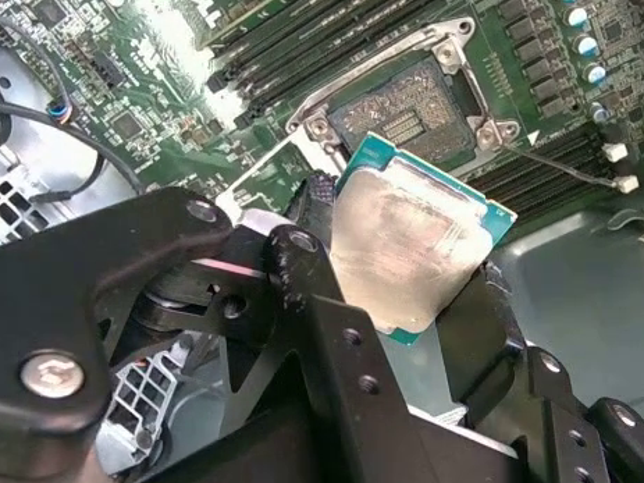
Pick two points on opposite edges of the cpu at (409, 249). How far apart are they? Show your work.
Actual span: about 4.2 cm
Edges: (334, 206), (467, 283)
Span in the image = sqrt((467 - 334)^2 + (283 - 206)^2) = 154 px
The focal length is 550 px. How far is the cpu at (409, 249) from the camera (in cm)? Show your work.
Distance = focal length * actual span / span in the image = 550 * 4.2 / 154 = 15.0 cm
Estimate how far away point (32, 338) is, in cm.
6.3
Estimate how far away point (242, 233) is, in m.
0.115
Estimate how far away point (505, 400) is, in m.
0.113
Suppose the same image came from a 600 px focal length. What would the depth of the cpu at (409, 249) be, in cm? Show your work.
Distance = focal length * actual span / span in the image = 600 * 4.2 / 154 = 16.4 cm
